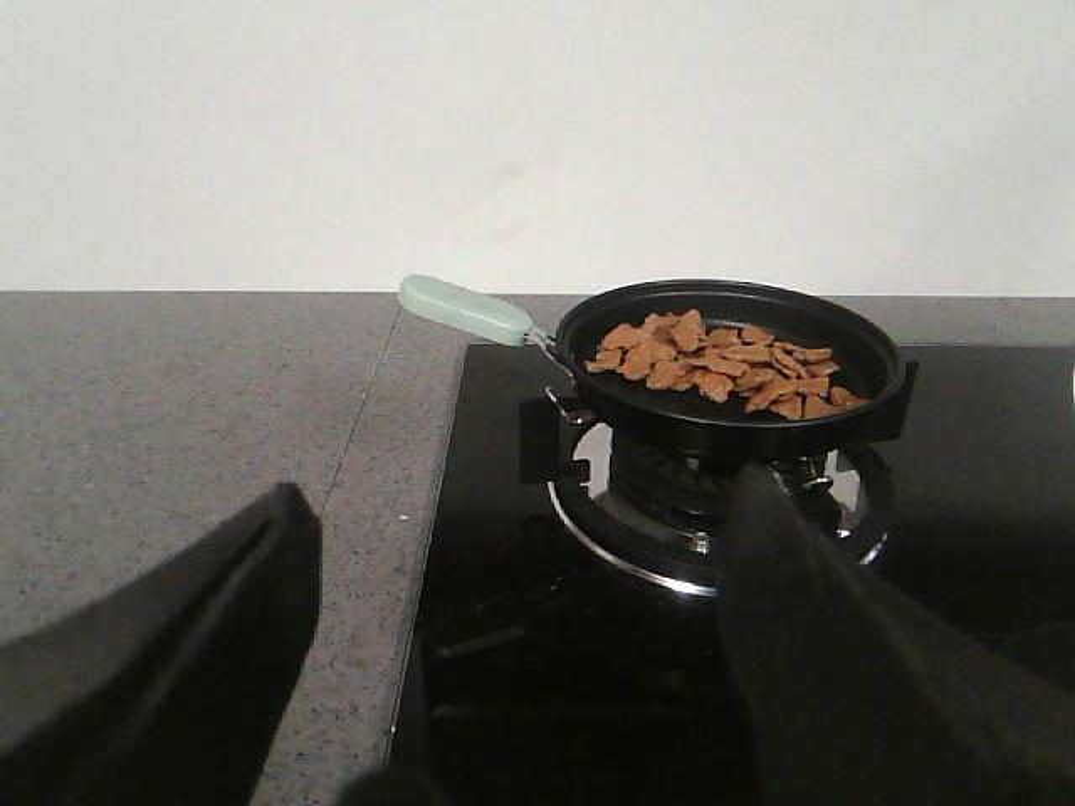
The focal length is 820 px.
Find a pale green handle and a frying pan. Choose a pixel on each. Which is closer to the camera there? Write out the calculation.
Pale green handle: at (439, 301), depth ≈ 37.7 cm
Frying pan: at (684, 423), depth ≈ 34.1 cm
Comparison: 34.1 < 37.7
Closer to the camera: frying pan
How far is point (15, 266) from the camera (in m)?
0.679
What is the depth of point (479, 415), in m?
0.515
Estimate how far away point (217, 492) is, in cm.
44.8
